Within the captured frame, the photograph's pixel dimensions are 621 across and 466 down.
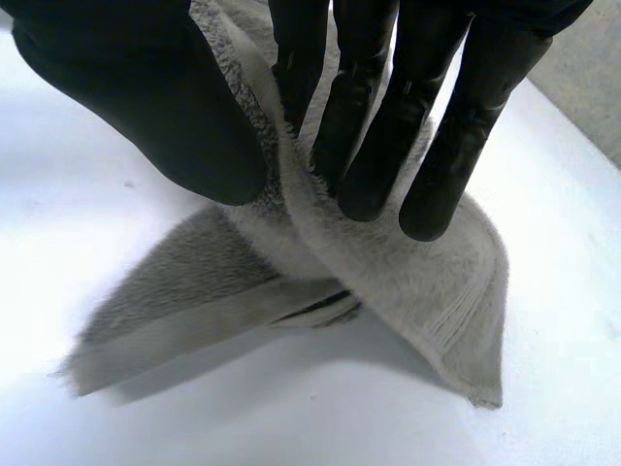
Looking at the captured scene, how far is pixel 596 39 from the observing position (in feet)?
1.93

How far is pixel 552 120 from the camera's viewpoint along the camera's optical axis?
0.61 m

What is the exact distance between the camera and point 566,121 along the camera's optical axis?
0.62m

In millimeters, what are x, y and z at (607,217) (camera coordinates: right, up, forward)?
(387, 15, 487)

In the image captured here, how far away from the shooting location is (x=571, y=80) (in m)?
0.62

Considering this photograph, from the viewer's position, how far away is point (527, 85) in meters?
0.65

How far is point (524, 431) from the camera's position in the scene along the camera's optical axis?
0.28m

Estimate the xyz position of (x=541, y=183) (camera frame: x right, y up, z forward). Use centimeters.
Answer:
(30.1, 6.0, 48.6)

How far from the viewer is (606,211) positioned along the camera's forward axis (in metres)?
0.50

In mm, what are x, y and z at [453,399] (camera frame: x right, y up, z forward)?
(102, -118, 263)

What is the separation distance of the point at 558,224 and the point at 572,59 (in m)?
0.35

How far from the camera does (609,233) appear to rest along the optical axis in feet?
1.53

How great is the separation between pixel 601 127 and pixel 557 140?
9.2 cm

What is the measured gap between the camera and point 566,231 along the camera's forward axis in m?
0.44
